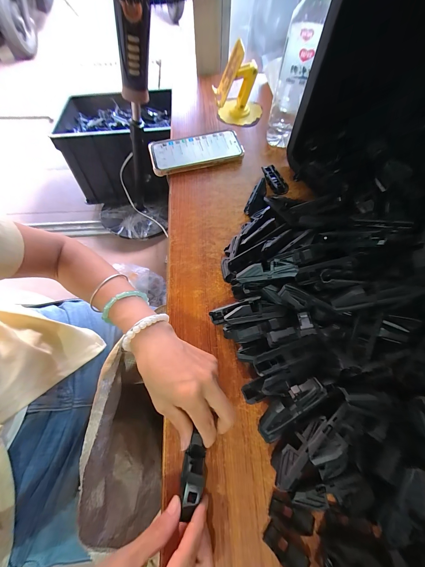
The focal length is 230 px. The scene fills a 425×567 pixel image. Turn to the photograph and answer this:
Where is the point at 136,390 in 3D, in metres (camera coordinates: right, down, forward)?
(-0.160, 0.226, 0.481)

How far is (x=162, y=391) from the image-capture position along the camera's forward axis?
0.697 ft

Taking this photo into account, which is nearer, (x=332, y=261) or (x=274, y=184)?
(x=332, y=261)

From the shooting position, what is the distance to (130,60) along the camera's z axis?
0.544 meters

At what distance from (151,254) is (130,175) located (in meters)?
0.339

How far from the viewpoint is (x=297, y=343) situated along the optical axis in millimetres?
246

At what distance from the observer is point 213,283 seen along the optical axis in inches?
12.82

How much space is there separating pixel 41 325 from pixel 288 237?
382 millimetres

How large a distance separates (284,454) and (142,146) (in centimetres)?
93.2

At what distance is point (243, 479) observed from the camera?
234 millimetres

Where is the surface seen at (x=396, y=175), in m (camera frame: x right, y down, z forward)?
(0.266, -0.156, 0.329)

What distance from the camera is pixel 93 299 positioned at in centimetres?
28.6

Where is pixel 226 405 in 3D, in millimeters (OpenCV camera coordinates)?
(14, 118, 219)

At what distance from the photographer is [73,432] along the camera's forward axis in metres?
0.332

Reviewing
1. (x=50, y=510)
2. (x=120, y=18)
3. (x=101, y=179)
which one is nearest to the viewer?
(x=50, y=510)

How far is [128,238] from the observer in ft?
3.242

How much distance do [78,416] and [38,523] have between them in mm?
119

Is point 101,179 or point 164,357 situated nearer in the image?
point 164,357

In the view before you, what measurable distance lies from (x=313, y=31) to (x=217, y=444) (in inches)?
22.95

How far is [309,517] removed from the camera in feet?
0.718

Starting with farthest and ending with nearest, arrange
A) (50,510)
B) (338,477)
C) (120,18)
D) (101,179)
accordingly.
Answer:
(101,179) → (120,18) → (50,510) → (338,477)

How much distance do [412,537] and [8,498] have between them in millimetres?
420

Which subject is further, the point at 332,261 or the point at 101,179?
the point at 101,179
